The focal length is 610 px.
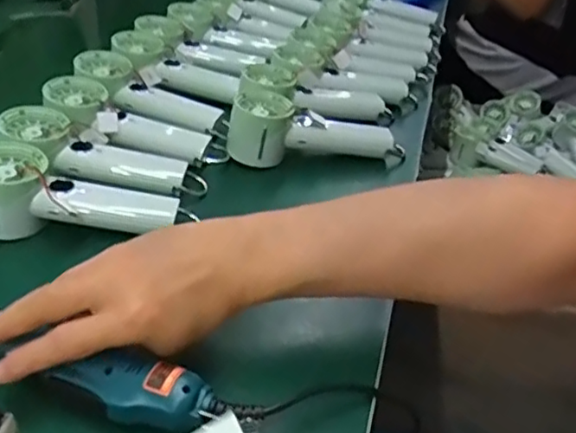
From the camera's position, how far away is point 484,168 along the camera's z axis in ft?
4.129

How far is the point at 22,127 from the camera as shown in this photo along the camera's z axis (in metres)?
0.573

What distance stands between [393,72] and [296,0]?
32.9 centimetres

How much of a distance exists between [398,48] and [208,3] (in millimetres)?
292

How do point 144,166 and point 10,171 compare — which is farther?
point 144,166

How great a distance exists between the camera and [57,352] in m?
0.361

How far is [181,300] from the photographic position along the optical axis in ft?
1.222

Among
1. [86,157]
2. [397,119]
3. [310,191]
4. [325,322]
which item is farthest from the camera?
[397,119]

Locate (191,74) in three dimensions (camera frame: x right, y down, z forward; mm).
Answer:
(-120, -175, 758)

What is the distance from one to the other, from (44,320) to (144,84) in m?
0.388

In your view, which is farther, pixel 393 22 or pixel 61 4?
pixel 61 4

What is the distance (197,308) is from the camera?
0.379 m

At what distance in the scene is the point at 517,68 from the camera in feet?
5.177

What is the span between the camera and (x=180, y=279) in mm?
372

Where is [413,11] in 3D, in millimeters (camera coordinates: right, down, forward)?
(206, -335, 1001)

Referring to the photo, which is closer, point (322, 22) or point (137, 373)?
point (137, 373)

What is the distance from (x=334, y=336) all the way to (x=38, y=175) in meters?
0.275

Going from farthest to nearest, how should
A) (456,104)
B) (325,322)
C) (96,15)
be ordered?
(96,15) → (456,104) → (325,322)

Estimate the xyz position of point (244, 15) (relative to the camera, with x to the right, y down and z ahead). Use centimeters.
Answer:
(-6.5, -30.1, 91.3)

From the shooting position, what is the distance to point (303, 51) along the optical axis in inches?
30.07

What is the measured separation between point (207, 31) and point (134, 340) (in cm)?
60.4

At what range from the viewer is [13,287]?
545mm

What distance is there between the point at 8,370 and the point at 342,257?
0.715ft
